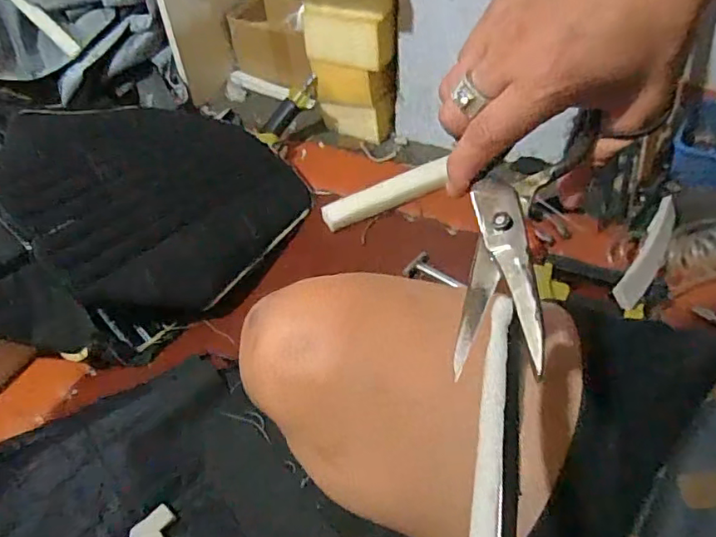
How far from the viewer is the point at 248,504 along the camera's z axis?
2.123 ft

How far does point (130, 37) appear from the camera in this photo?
111.2cm

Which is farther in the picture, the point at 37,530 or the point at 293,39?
the point at 293,39

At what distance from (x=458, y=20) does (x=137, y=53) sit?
629 millimetres

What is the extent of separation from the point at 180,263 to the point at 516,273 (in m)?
0.63

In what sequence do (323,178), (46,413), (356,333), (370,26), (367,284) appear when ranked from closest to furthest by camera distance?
(356,333)
(367,284)
(46,413)
(370,26)
(323,178)

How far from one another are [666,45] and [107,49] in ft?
3.61

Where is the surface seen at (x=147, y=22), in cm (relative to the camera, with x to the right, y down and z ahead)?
(-41.7, -48.1, 111.0)

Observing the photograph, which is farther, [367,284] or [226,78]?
[226,78]

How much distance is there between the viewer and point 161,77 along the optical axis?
116.3 centimetres

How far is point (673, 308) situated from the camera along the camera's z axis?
2.672 feet

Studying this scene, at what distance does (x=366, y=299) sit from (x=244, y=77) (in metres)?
1.02

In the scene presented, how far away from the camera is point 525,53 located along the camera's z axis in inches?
11.14

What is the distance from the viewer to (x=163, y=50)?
112.9 centimetres

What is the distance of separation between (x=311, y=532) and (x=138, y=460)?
8.97 inches

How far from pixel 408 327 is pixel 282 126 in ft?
2.70

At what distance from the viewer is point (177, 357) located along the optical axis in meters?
0.79

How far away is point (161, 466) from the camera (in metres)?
0.66

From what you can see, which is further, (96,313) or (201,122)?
(201,122)

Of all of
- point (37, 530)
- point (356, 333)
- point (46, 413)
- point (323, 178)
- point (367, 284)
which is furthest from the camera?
point (323, 178)

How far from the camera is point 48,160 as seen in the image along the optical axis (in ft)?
2.55

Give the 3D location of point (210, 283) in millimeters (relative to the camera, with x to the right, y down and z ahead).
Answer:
(-225, 23, 836)

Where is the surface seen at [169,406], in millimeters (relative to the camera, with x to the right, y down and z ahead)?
(-241, 176, 690)
